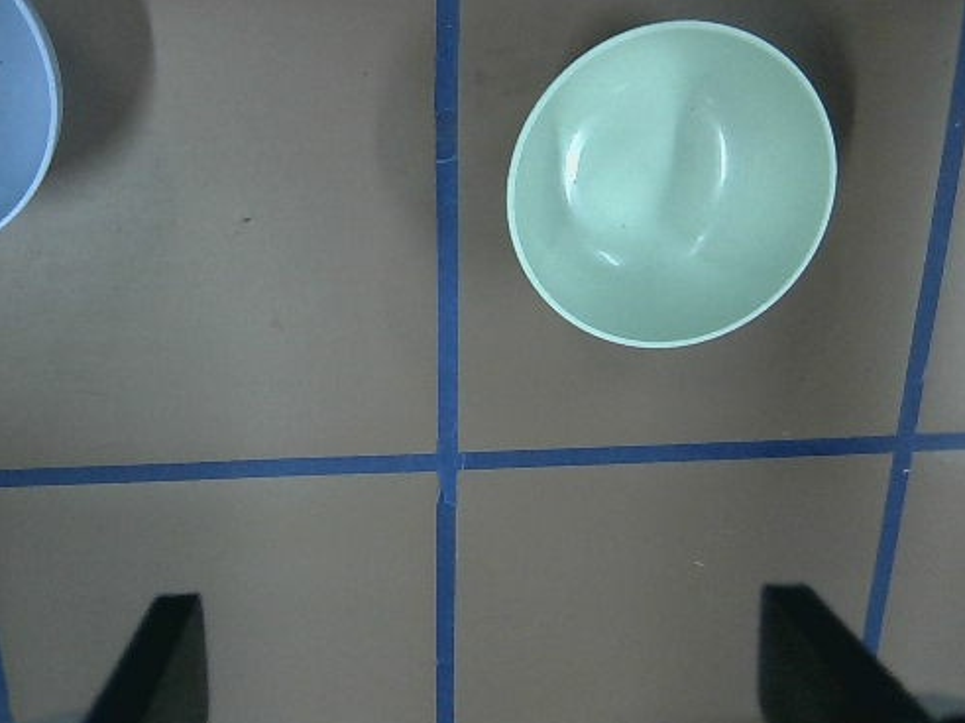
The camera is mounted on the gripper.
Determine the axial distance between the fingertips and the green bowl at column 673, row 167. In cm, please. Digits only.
27.1
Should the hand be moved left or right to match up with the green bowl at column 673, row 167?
right
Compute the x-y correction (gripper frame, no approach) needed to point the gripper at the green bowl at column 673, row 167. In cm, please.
10.9 right; 8.0 up
